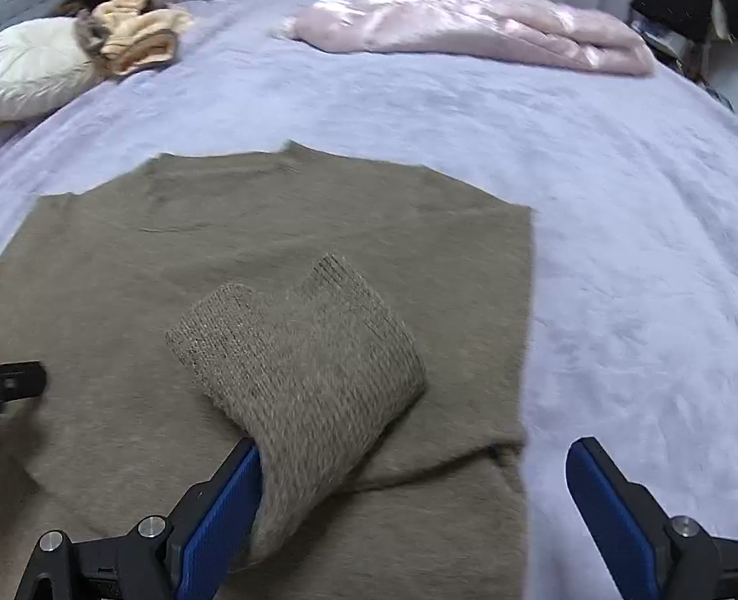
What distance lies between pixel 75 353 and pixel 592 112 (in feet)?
1.628

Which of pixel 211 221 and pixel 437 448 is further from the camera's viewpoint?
pixel 211 221

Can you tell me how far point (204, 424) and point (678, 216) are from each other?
0.350m

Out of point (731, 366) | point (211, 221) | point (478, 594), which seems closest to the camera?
point (478, 594)

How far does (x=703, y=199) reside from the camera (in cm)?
25.6

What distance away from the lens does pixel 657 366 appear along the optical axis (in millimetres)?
169

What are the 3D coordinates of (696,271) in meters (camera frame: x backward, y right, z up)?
(-0.211, 0.225, 0.025)

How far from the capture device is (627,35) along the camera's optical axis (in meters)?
0.457

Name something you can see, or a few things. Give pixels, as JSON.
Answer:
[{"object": "tan garment", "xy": [132, 32]}]

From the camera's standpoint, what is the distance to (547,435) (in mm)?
154

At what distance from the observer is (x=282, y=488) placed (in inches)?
4.20

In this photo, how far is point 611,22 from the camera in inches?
18.13

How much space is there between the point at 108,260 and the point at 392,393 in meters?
0.228

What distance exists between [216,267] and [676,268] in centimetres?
29.1

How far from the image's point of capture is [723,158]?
312 millimetres

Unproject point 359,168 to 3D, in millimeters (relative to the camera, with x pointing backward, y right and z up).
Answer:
(-270, -8, 92)

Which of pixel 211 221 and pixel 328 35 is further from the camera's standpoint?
pixel 328 35

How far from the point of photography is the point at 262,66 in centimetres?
47.4
